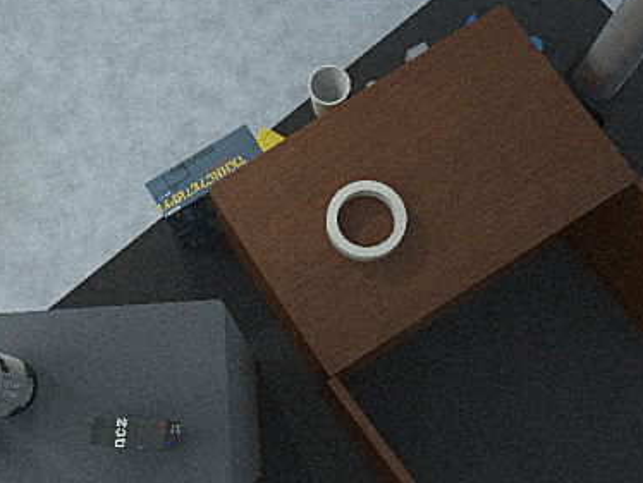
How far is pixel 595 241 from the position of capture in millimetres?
1366

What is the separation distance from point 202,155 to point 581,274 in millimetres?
654

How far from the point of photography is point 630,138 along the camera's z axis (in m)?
1.51

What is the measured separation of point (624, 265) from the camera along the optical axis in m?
1.33

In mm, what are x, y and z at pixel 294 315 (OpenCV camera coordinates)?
(-34, 95, 1107)

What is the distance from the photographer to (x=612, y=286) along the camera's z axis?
1415mm

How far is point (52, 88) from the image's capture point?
2214 millimetres

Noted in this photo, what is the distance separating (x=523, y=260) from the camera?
144.4cm

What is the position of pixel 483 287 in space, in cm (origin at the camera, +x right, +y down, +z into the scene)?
(26.2, 7.6, 143.2)

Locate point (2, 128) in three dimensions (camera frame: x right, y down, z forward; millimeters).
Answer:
(-826, -296, 2187)

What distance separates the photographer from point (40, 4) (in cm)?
226.8

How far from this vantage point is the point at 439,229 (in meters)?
1.14

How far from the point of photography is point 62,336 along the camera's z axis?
0.87m
